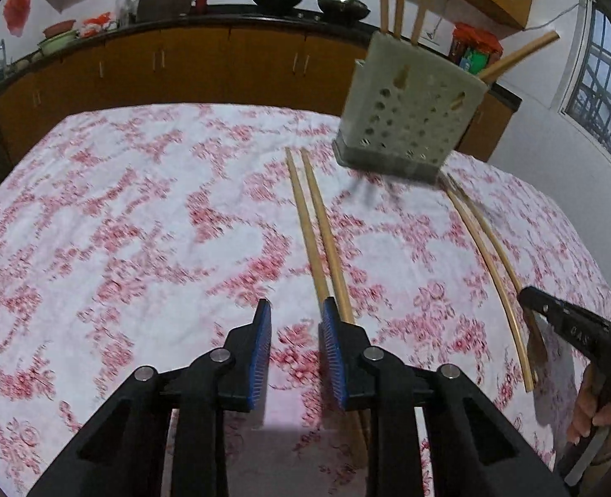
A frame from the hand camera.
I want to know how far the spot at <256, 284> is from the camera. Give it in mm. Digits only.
151
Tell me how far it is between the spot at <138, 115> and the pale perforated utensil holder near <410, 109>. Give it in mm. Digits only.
342
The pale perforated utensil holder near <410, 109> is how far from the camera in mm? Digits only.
204
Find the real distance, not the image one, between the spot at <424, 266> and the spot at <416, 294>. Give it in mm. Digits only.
30
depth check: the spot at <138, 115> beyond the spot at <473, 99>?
yes
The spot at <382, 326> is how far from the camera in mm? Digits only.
149
